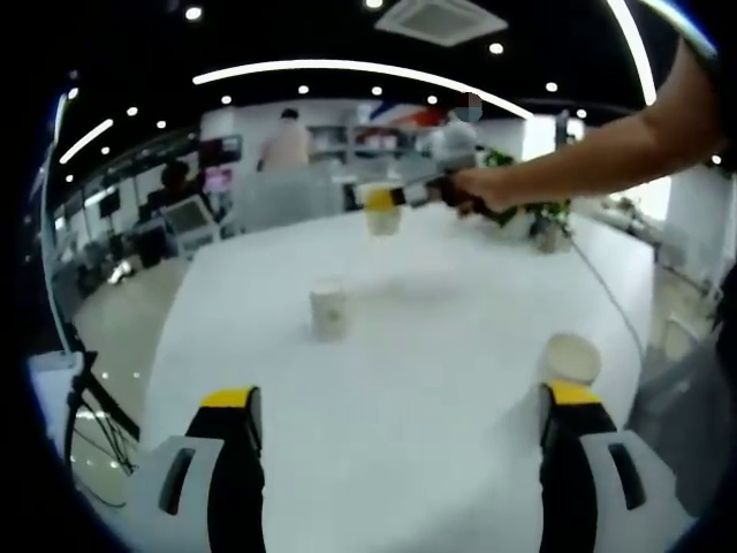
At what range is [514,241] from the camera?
806mm

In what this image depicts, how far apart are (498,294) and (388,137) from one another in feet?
18.290

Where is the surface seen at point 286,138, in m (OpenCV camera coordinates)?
(-0.999, -1.347, 1.840)

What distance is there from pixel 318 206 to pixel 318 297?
0.845m

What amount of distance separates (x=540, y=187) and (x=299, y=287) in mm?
500

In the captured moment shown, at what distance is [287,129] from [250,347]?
2269mm

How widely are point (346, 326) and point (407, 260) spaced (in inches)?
12.26

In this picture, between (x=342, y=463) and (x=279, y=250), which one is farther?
(x=279, y=250)

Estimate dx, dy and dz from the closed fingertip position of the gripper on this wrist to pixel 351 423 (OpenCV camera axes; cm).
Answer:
(-4.5, 10.9, 12.2)

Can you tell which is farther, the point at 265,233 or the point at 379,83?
the point at 379,83

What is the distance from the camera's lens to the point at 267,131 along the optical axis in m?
3.703

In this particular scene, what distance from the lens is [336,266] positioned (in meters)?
0.608

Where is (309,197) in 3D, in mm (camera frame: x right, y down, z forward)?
(-386, -394, 1031)

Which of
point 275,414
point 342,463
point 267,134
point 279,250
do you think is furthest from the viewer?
point 267,134

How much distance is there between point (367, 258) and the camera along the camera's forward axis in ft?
2.128

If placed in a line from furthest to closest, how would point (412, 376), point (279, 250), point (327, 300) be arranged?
point (279, 250)
point (327, 300)
point (412, 376)

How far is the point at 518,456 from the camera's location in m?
0.194

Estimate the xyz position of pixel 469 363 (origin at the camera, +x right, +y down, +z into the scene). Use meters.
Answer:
(0.109, 0.115, 0.329)

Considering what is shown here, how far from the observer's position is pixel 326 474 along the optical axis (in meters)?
0.187

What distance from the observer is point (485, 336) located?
377 mm

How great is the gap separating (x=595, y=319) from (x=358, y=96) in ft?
19.063

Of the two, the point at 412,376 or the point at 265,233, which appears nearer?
the point at 412,376

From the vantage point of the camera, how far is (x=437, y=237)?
0.808m

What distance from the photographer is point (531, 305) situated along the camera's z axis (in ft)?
1.486

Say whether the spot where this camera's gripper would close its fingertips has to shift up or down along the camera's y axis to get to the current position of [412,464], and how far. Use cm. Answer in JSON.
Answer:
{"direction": "down", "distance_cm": 13.5}

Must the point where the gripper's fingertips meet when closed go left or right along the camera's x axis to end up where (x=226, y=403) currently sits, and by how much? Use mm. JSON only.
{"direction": "left", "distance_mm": 70}

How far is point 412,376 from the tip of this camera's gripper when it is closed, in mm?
202
